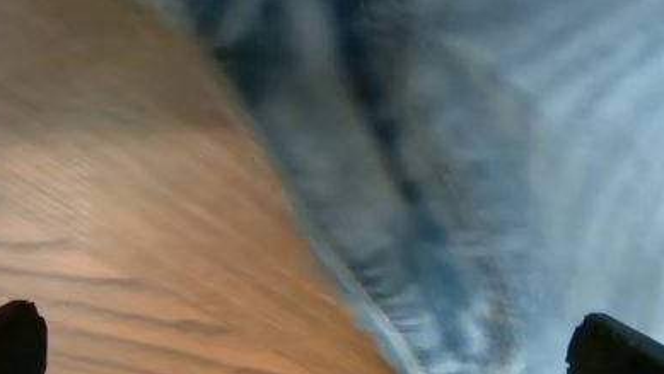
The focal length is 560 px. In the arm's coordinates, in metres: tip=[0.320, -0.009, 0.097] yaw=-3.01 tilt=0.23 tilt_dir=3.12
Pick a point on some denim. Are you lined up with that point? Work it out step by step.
Denim: pixel (516, 16)
Spot straight below the gripper: (236, 90)
Offset right in the picture ≈ 0.102 m
Offset up in the picture ≈ 0.021 m
Picture right, in the arm's axes = (cos(yaw), sin(yaw)) = (cos(-3.01), sin(-3.01)) = (-0.991, -0.131)
Picture up, in the arm's axes = (-sin(yaw), cos(yaw)) = (0.131, -0.991)
Move = offset right · picture right + offset up · picture up = 0.102 · (-0.991, -0.131) + 0.021 · (0.131, -0.991) = (-0.098, -0.034) m
Target = tip + move = (0.320, -0.009) + (-0.098, -0.034) = (0.222, -0.043) m
Distance to move = √((-0.098)² + (-0.034)²) = 0.104 m
Lined up (within 0.02 m)? 0.104 ≥ 0.02, so no
